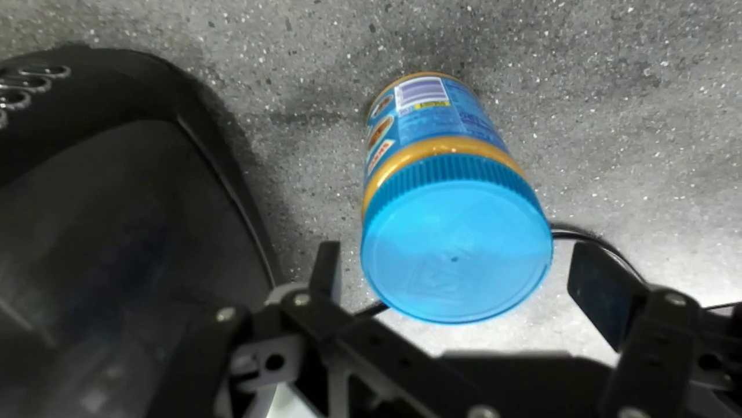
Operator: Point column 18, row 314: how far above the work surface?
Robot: 0.152 m
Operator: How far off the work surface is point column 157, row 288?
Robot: 0.105 m
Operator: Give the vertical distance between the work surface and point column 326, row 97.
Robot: 0.000 m
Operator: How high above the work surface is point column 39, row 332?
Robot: 0.152 m
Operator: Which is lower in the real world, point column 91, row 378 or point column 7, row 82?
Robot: Point column 7, row 82
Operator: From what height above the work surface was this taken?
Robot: 0.253 m
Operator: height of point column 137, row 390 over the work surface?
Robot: 0.145 m
